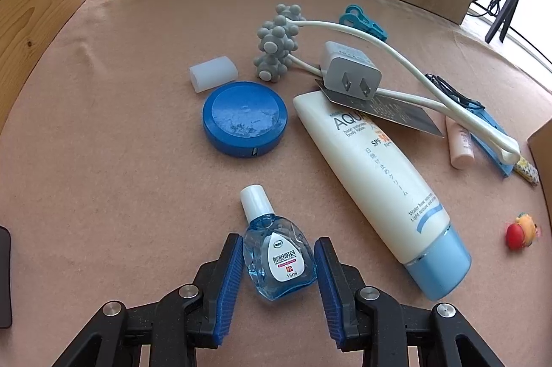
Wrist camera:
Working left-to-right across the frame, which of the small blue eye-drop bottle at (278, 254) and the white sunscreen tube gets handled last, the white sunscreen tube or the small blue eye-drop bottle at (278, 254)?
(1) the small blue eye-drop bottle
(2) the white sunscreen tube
2
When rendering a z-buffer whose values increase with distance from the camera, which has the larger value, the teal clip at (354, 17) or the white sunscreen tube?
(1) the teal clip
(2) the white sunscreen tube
1
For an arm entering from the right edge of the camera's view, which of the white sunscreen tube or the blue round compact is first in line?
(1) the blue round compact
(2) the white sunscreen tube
2
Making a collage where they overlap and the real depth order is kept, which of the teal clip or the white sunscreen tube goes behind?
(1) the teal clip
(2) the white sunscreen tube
1
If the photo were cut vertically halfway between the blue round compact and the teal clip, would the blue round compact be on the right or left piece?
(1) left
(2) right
1
